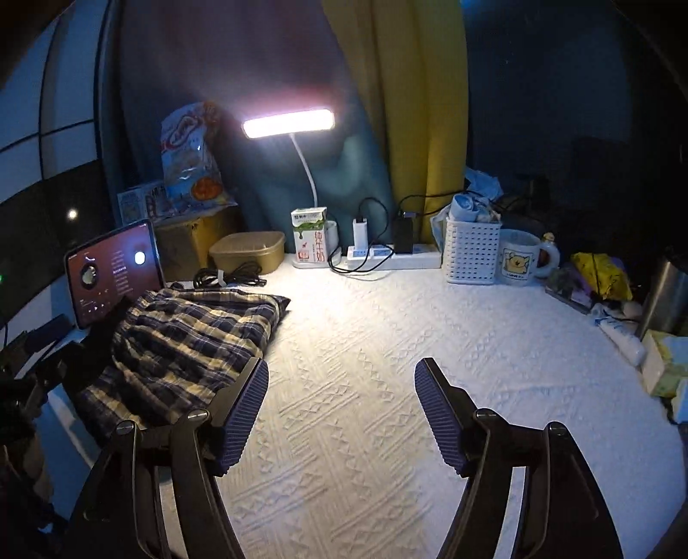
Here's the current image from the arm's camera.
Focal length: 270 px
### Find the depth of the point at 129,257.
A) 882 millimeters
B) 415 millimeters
B)

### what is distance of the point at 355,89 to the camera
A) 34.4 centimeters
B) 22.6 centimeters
A)

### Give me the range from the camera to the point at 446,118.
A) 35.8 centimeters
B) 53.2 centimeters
A)

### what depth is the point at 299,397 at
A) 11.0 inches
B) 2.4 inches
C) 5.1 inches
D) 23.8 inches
A)

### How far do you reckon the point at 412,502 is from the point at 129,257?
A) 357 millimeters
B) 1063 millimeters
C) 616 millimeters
C)

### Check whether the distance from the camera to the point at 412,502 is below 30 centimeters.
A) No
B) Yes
B)

